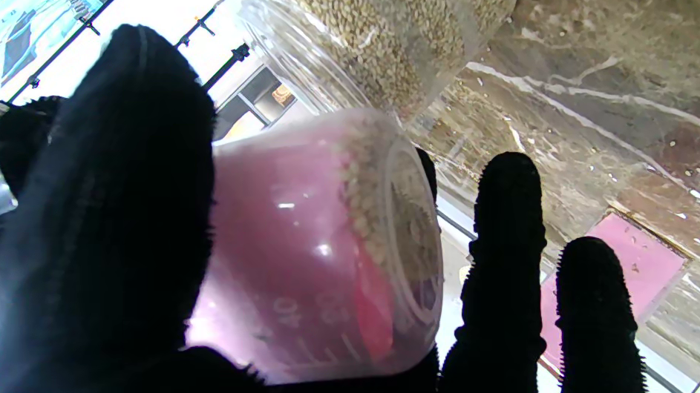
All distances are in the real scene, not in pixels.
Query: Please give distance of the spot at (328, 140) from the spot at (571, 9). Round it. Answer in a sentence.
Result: In the real scene, the spot at (328, 140) and the spot at (571, 9) are separated by 13 centimetres, point to point.
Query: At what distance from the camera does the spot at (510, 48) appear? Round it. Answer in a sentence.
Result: The z-distance from the camera to the spot at (510, 48) is 20 centimetres.
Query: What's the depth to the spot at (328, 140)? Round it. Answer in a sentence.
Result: The spot at (328, 140) is at a depth of 9 centimetres.
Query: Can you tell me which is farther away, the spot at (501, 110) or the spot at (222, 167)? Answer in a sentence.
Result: Comparing the spot at (222, 167) and the spot at (501, 110), the more distant object is the spot at (501, 110).
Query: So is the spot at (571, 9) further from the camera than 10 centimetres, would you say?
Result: yep
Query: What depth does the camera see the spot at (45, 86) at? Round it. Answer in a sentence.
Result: The picture puts the spot at (45, 86) at a depth of 175 centimetres.
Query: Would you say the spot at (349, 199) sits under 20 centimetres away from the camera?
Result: yep
